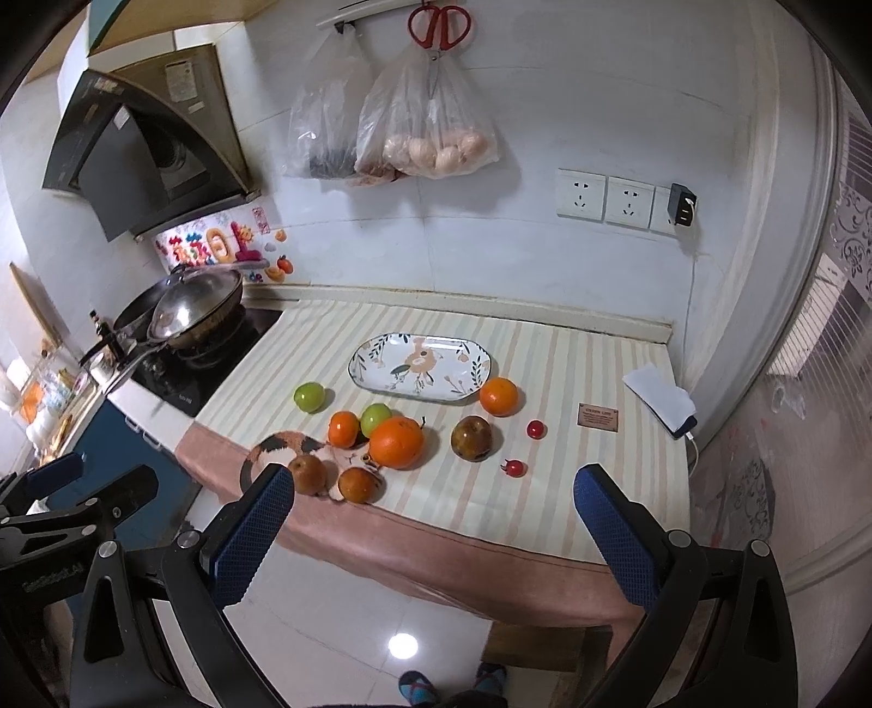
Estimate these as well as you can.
1. Hey, how would you shift the green apple at (376, 414) so it ends up where the striped cloth at (561, 367) is? Use the camera's left/right, up/down and forward/back. Answer in inches.
Right: 13.6 inches, up: 3.1 inches, forward: 3.4 inches.
2. What displacement of the plate at (425, 367), in camera-frame left/right, up/down and forward/back, would make it coincide with the green apple at (376, 414)? Answer in inches.
Left: 3.0 inches, down: 3.1 inches, back: 4.7 inches.
